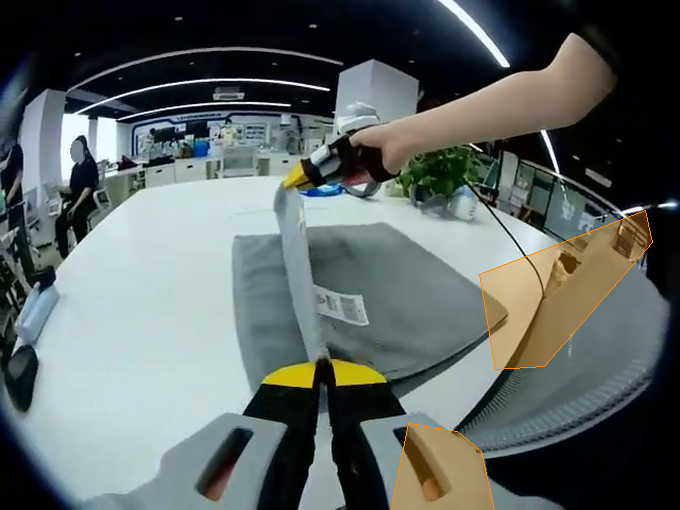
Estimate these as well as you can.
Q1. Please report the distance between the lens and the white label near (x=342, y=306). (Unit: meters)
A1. 0.259 metres.

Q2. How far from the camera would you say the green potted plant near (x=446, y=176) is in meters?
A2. 0.732 metres, roughly.

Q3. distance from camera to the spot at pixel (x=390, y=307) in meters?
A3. 0.266 metres or so.

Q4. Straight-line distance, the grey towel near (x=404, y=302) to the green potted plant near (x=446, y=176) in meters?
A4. Roughly 0.672 metres in a straight line.

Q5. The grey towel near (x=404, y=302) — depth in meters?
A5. 0.278 metres.

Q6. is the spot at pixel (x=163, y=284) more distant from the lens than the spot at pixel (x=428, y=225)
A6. no

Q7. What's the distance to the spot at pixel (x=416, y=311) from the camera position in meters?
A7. Roughly 0.262 metres from the viewpoint.

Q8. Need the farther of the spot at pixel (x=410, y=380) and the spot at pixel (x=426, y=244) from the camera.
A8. The spot at pixel (x=426, y=244) is farther.

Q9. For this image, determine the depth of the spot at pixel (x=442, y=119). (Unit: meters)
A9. It's about 0.202 metres away.

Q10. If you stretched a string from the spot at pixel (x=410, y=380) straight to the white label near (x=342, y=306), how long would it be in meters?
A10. Straight line: 0.117 metres.

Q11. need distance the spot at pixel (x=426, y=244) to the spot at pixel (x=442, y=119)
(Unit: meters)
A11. My estimate is 0.321 metres.

